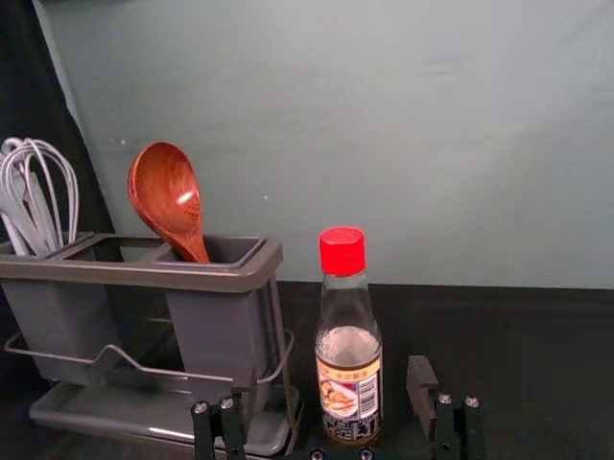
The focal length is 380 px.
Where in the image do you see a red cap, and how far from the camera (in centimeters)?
(343, 252), 23.0 centimeters

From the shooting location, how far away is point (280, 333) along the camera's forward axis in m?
0.26

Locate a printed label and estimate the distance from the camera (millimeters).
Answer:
[349, 389], 251 millimeters

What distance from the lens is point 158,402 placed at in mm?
331

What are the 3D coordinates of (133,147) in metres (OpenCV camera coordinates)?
(-0.386, -0.188, 0.842)

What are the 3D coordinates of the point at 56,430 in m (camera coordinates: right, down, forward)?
(-0.217, 0.173, 0.324)

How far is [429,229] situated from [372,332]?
0.57m

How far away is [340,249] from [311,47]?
0.58 metres

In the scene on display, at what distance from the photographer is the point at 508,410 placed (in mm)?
305

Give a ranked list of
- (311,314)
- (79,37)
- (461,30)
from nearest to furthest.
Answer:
(311,314), (461,30), (79,37)

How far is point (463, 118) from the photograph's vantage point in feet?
2.26

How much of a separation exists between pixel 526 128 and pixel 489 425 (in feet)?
1.86

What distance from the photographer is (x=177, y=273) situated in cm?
22.7

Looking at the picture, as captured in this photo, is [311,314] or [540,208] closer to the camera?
[311,314]

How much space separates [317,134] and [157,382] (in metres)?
0.55

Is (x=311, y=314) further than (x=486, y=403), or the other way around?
(x=311, y=314)

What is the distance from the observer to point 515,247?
760 mm

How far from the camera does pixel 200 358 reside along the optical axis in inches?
10.27

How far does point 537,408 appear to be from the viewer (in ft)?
1.00
